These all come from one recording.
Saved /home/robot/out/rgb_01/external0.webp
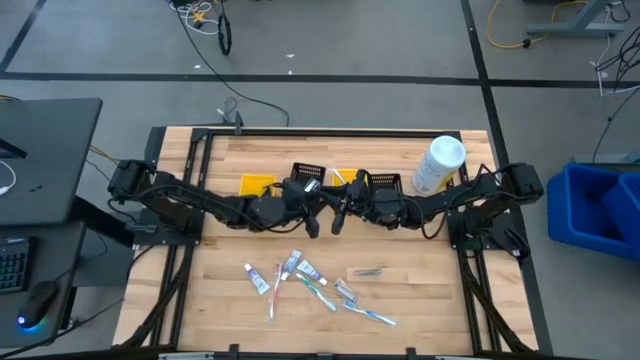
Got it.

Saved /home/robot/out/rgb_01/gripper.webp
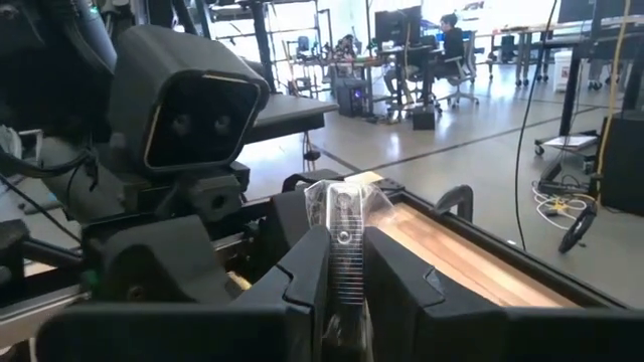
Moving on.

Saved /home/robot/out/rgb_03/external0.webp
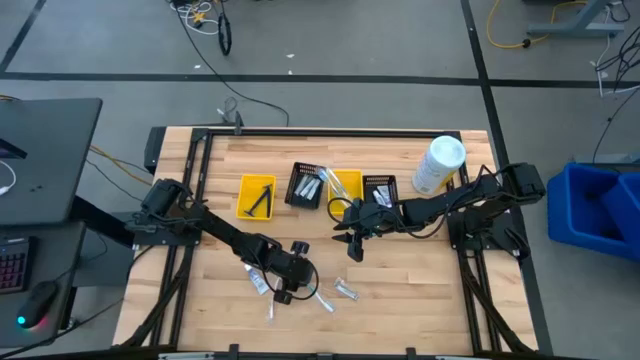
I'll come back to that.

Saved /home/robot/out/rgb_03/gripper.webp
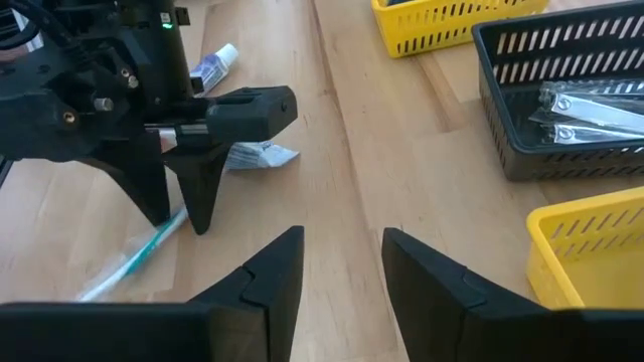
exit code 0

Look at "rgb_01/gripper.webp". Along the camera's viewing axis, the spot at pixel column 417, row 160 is 125 inches out.
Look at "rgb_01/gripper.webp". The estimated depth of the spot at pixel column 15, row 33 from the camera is 5 inches.
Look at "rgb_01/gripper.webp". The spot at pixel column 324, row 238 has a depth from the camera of 4 inches.
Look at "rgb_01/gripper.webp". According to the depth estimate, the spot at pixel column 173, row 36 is 5 inches from the camera.
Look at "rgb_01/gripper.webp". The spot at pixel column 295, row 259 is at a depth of 3 inches.
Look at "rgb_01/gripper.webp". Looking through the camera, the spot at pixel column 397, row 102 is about 185 inches away.
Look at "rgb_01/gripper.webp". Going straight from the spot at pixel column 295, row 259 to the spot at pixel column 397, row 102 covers 193 inches.
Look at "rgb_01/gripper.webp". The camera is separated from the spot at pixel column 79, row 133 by 6 inches.
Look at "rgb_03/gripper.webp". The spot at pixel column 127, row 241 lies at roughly 10 inches from the camera.
